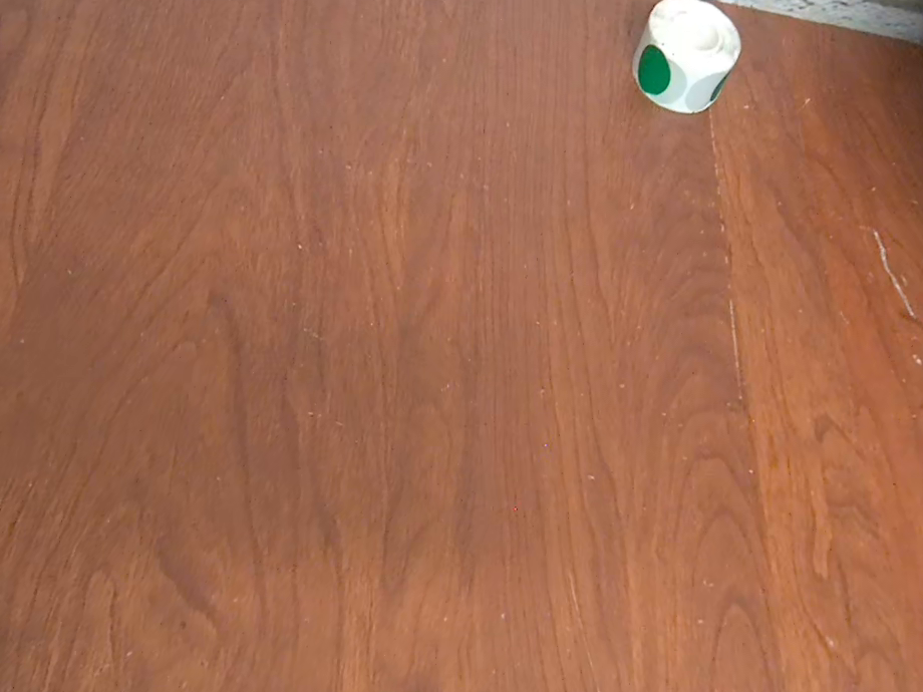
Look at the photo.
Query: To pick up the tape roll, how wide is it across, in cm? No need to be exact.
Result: 5 centimeters
